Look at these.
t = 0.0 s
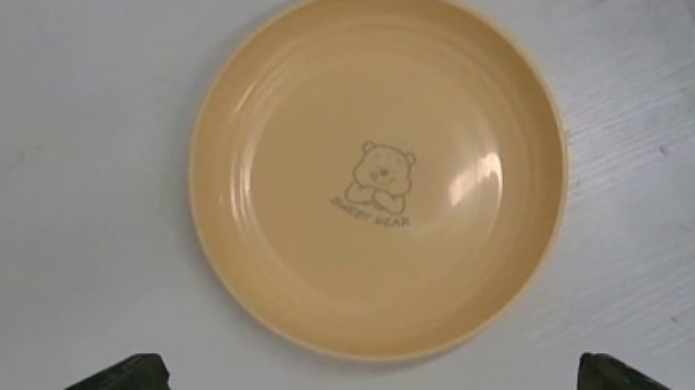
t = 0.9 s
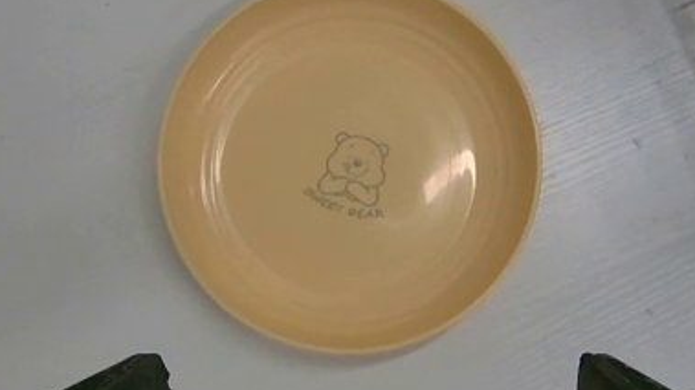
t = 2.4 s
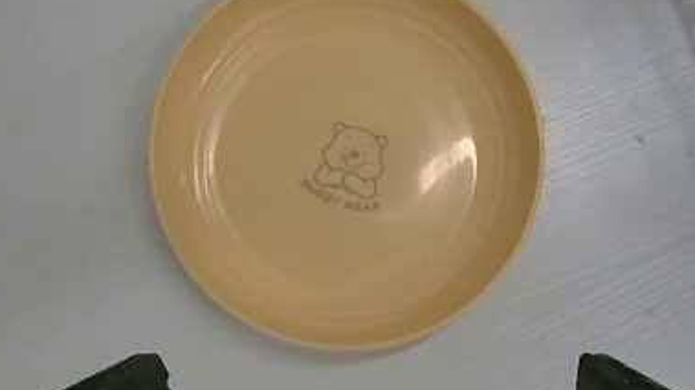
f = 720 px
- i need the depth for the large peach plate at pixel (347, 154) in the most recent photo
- Approx. 15.1 in
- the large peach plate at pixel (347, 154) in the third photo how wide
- Approx. 7.8 in
